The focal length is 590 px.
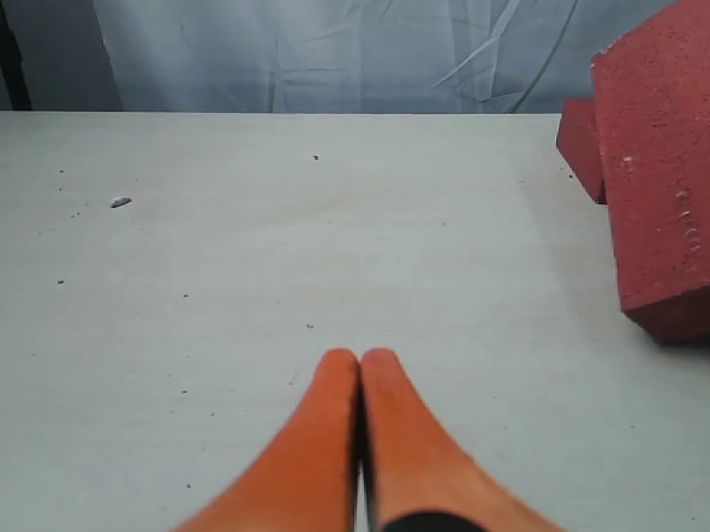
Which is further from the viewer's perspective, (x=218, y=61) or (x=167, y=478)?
(x=218, y=61)

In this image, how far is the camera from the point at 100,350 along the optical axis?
0.37 m

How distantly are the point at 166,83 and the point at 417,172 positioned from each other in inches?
13.97

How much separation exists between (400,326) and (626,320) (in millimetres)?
147

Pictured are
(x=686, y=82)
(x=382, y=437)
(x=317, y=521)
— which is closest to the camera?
(x=317, y=521)

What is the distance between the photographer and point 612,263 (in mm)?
437

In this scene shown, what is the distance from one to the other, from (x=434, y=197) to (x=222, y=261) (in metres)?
0.19

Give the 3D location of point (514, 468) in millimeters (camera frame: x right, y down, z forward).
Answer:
(79, 101, 301)

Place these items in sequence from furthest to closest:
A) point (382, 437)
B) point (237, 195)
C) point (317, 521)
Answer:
point (237, 195) > point (382, 437) > point (317, 521)

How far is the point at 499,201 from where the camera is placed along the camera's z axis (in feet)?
1.68

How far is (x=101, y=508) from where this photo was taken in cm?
28.4

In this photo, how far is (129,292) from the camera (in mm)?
413

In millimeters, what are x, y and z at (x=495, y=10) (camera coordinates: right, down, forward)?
(156, -284, 650)

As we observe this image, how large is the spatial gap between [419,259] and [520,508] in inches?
14.84

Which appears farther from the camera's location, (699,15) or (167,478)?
(699,15)

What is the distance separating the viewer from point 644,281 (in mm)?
348

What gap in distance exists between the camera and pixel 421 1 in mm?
646

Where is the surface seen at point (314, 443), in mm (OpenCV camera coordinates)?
(-6, 24, 82)

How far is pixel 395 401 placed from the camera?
9.4 centimetres

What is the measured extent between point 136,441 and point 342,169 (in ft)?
1.06

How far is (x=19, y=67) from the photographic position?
68.5 cm

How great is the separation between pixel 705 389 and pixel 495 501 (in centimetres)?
33.1
